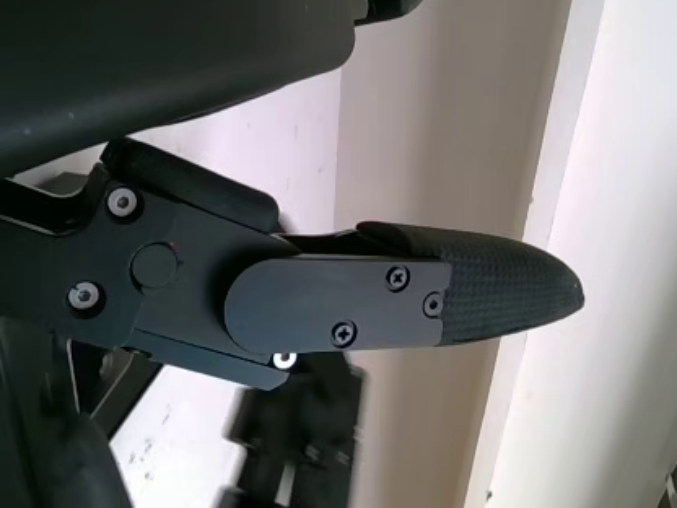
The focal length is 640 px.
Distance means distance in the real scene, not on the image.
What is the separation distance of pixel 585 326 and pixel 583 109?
0.977 ft

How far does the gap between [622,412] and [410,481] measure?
33.9cm

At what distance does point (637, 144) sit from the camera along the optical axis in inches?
27.33

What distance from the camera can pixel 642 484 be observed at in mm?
1001

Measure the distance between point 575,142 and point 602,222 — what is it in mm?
110

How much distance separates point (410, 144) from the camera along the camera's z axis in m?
0.76

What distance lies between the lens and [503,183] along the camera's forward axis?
0.74 metres

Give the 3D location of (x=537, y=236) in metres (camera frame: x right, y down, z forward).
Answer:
(0.218, -0.020, 0.718)

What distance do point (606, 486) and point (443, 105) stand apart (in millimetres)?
652

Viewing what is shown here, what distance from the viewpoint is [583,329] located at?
2.770 feet

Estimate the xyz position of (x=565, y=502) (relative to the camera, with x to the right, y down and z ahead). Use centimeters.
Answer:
(34.7, 37.9, 103.8)

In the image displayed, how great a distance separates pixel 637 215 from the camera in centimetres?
74.3

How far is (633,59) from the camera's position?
0.64m

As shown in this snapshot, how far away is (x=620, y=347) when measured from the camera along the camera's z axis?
85.5 cm

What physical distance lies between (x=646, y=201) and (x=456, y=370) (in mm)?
331

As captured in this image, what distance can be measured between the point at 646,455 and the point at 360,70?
0.69 meters

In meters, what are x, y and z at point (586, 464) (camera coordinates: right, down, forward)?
(0.362, 0.306, 0.987)

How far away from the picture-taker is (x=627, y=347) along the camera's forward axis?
0.85m
